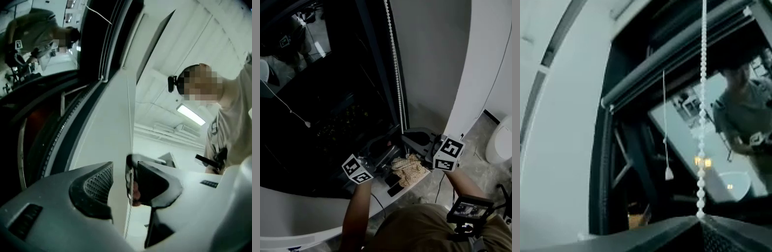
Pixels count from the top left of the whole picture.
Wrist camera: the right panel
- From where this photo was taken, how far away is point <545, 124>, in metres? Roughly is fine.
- about 0.65 m
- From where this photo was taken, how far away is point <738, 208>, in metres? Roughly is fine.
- about 0.88 m
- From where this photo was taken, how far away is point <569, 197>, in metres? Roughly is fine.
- about 0.61 m
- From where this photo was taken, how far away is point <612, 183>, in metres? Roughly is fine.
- about 0.71 m
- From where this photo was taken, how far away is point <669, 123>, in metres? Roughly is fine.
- about 1.03 m
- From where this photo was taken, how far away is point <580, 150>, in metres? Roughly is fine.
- about 0.71 m
